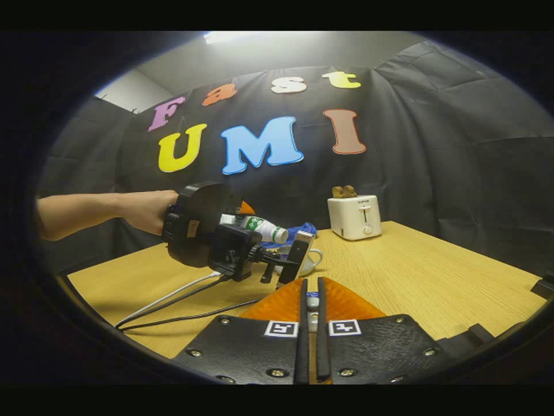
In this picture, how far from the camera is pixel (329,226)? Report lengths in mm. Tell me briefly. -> Looking through the camera, pixel (329,226) is about 765 mm away.
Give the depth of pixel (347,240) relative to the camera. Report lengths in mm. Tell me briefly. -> The camera sees pixel (347,240) at a depth of 548 mm.
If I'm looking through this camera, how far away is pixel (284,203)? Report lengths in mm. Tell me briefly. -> From the viewpoint of this photo, pixel (284,203) is 769 mm away.
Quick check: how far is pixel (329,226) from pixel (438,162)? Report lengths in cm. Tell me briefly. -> distance from pixel (329,226) to pixel (438,162) is roughly 55.8 cm
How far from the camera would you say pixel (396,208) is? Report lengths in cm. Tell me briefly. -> The estimated depth of pixel (396,208) from the camera is 70.1 cm.
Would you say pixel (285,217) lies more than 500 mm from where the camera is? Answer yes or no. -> Yes
